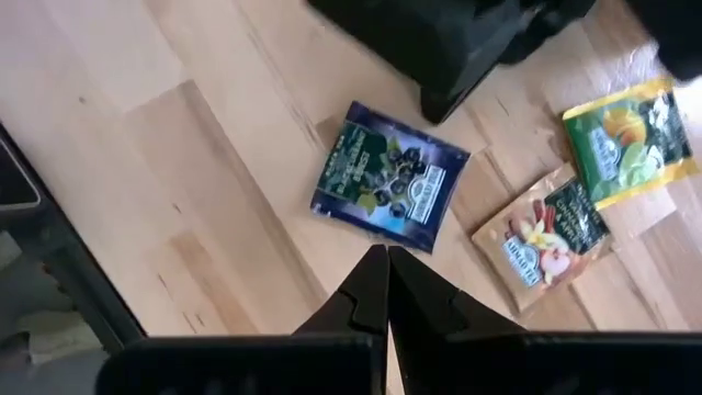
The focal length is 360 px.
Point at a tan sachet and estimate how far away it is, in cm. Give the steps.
Location: (544, 237)
Opposite edges: (495, 268), (593, 206)
Apparent size = √((593 - 495)² + (268 - 206)²) = 116 px
Actual size ≈ 7.4 cm
Distance = focal length · actual size / apparent size = 360 · 7.4 / 116 = 23.0 cm
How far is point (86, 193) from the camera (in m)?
0.184
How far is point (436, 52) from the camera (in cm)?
9.5
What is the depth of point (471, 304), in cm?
6.8
